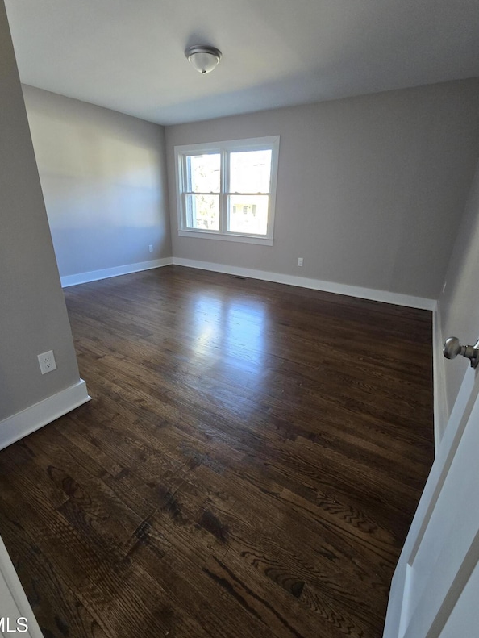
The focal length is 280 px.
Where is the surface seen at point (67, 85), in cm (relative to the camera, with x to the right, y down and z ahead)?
(-201, -272, 310)

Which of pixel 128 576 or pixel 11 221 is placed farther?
pixel 11 221

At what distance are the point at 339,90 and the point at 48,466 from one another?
4274 mm

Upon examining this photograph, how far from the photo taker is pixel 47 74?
9.22 ft

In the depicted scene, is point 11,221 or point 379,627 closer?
point 379,627

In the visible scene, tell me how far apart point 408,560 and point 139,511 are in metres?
0.99

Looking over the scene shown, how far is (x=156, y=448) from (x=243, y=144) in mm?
4311

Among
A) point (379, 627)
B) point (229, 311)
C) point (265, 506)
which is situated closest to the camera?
point (379, 627)

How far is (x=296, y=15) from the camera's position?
6.08 feet

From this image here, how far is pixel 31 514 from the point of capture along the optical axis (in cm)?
115

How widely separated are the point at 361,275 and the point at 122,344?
316 centimetres

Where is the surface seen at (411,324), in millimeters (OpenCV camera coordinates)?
(1893, 57, 3081)

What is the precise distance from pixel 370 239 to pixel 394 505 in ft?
10.5

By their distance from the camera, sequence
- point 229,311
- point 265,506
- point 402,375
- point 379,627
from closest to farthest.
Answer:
point 379,627, point 265,506, point 402,375, point 229,311

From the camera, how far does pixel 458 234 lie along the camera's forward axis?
3048mm

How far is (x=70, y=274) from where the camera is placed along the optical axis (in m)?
4.07

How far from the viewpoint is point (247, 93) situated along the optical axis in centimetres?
319

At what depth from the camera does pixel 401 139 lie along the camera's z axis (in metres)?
3.16

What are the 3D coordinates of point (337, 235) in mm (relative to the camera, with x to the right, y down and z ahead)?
(1360, -1163, 3841)

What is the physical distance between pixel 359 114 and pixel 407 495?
389cm

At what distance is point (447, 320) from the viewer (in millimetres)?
2380

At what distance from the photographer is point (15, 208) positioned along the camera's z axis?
1.28 m

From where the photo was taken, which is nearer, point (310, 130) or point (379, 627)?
point (379, 627)
